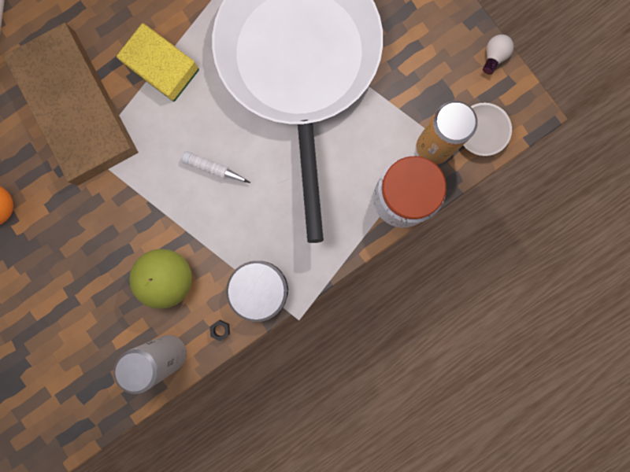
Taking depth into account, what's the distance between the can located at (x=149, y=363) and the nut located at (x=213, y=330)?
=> 14 cm.
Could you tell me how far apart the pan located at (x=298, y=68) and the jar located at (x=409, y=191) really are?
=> 27 cm.
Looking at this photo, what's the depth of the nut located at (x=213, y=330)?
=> 73 cm.
